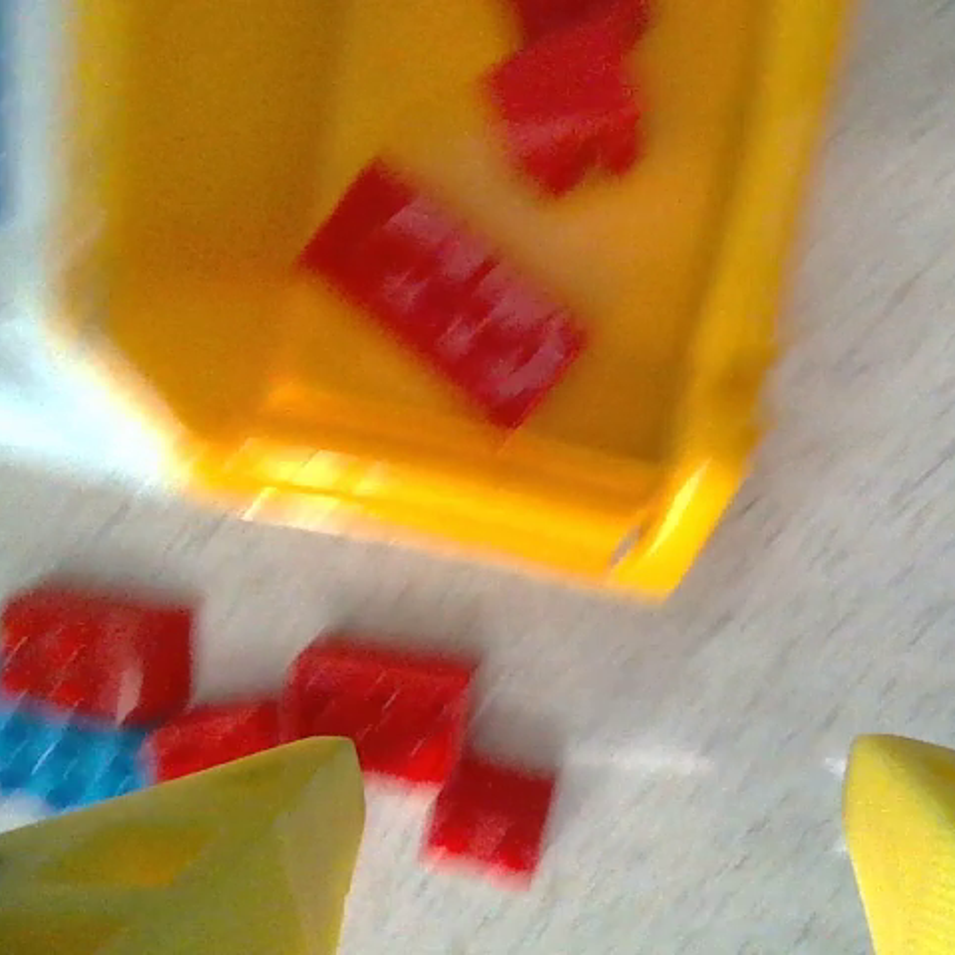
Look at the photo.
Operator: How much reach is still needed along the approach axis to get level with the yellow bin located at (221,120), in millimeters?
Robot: 103 millimeters.
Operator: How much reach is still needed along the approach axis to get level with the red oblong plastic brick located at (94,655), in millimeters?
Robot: 103 millimeters.
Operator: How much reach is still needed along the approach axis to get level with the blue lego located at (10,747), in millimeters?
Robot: 98 millimeters.
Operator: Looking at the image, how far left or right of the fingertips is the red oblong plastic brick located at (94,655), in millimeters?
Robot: My estimate is 140 millimeters to the left.
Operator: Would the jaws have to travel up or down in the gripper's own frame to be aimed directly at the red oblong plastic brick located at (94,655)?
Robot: Move down.
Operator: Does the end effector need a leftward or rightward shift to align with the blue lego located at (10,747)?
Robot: From what I can see, left.
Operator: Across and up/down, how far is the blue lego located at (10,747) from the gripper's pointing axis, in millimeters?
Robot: It's 170 millimeters to the left and 94 millimeters down.
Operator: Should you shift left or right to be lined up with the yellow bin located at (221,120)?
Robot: Should be left.
